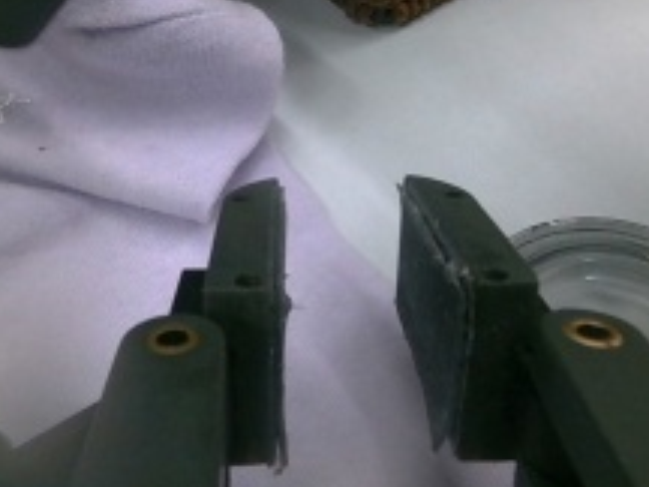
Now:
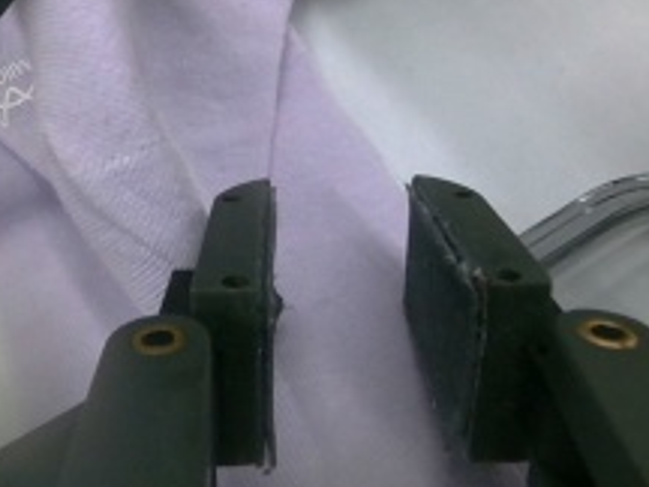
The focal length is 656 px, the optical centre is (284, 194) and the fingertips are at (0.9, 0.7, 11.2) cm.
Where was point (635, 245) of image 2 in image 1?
[551, 282]
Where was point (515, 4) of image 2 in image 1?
[449, 67]
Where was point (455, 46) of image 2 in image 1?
[395, 106]
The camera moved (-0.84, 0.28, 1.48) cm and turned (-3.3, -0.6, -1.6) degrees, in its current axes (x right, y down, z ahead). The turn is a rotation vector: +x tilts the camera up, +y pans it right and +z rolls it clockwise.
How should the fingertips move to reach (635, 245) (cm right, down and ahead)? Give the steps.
In image 1: (551, 282)
Lens distortion: small
Corrected for the turn = (551, 282) rotated by (3.3, 0.6, 1.6) degrees = (555, 252)
Disparity in x = 555 - 635 = -80 px
Pixels from centre = 555 - 284 = 271 px
Depth = (focal length * move right - pixels from centre * move ahead) / disparity = (656 * (-0.84) - 271 * 1.48) / (-80) = (-551.04 - 401.08) / (-80) = -952.12 / (-80) = 11.9 cm
Right of the camera = (x - centre x) * depth / focal length = (635 - 284) * 11.9 / 656 = 6.4 cm
Down from the camera = (y - centre y) * depth / focal length = (245 - 194) * 11.9 / 656 = 0.9 cm
Offset = (right, down, depth) - fingertips = (6.4, 0.9, 11.9) - (0.9, 0.7, 11.2) = (5.5, 0.2, 0.7) cm
Between the fingers? no
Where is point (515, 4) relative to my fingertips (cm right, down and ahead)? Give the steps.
In image 1: (449, 67)
Lens distortion: small
Corrected for the turn = (449, 67) rotated by (3.3, 0.6, 1.6) degrees = (463, 32)
Disparity in x = 463 - 515 = -52 px
Pixels from centre = 463 - 284 = 179 px
Depth = (focal length * move right - pixels from centre * move ahead) / disparity = (656 * (-0.84) - 179 * 1.48) / (-52) = (-551.04 - 264.92) / (-52) = -815.96 / (-52) = 15.7 cm
Right of the camera = (x - centre x) * depth / focal length = (515 - 284) * 15.7 / 656 = 5.5 cm
Down from the camera = (y - centre y) * depth / focal length = (4 - 194) * 15.7 / 656 = -4.5 cm
Offset = (right, down, depth) - fingertips = (5.5, -4.5, 15.7) - (0.9, 0.7, 11.2) = (4.6, -5.2, 4.5) cm
Between the fingers? no
